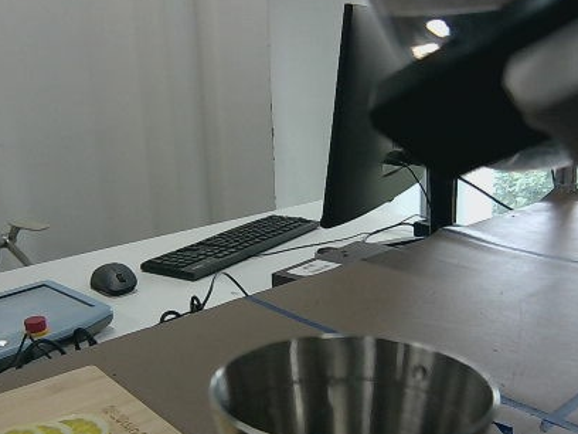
Seen from the camera, which is farther off, the point at column 173, row 298 or the point at column 210, row 158?
Answer:
point at column 210, row 158
Could you estimate how far the point at column 172, row 81 is from the camera? I need it in centimetres. Digits only.
Answer:
268
In this picture, how far from the camera is the point at column 145, row 246? I need it in centimetres. Digits only.
Answer:
144
how far is it the point at column 455, row 102 to the point at column 71, row 195
I need it in centimetres. Digits only.
Answer:
273
